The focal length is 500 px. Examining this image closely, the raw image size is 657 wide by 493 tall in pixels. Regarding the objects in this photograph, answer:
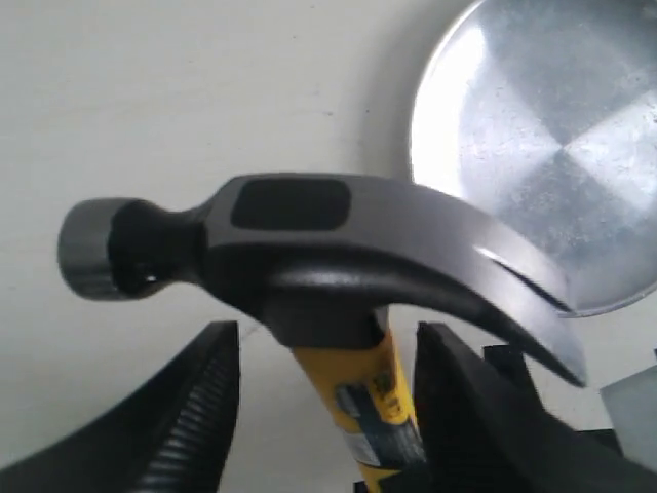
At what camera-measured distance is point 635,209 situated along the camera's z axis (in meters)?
0.311

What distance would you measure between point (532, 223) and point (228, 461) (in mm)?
228

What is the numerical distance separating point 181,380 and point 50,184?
224mm

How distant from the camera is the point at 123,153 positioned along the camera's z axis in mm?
273

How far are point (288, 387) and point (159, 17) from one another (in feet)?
0.713

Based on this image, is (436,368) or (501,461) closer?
(501,461)

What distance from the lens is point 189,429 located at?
0.081m

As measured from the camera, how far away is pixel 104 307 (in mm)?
280

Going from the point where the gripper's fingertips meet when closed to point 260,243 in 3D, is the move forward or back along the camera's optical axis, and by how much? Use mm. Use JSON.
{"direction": "back", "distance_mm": 35}

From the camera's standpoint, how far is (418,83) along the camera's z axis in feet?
0.911

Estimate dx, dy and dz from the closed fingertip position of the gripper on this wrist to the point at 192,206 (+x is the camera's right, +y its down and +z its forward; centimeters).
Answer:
(-7.6, -4.1, 16.1)

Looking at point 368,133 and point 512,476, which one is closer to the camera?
point 512,476

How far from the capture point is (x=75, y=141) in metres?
0.270

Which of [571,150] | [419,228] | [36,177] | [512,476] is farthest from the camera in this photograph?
[571,150]

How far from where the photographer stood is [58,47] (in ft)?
0.866

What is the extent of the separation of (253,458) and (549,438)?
0.864 ft

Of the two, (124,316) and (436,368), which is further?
(124,316)

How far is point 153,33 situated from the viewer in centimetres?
26.9

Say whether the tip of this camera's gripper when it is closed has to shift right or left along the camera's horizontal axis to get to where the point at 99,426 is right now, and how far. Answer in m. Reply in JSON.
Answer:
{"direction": "left", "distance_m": 0.034}

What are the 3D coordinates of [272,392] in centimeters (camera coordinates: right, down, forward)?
(-3.2, 9.9, 29.7)

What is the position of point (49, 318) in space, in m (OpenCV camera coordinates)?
(-0.150, 0.052, 0.277)

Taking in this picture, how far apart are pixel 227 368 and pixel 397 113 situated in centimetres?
21.7

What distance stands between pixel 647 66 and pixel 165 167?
0.936 ft

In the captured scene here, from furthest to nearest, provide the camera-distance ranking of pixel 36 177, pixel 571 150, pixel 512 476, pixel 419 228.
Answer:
pixel 571 150, pixel 36 177, pixel 419 228, pixel 512 476

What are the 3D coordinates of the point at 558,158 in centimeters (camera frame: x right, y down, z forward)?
(13.8, -3.9, 30.4)

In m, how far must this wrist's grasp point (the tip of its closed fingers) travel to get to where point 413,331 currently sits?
0.195

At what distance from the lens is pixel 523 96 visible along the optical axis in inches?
11.67
